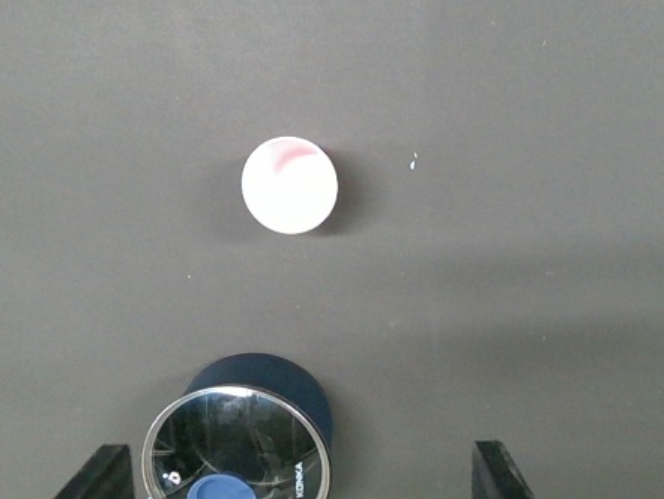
How far away from the viewer does the point at (27, 23) sit? Round it.
0.53 m
Compute the depth of the pale disc in camera coordinates. Round it.
0.48 m
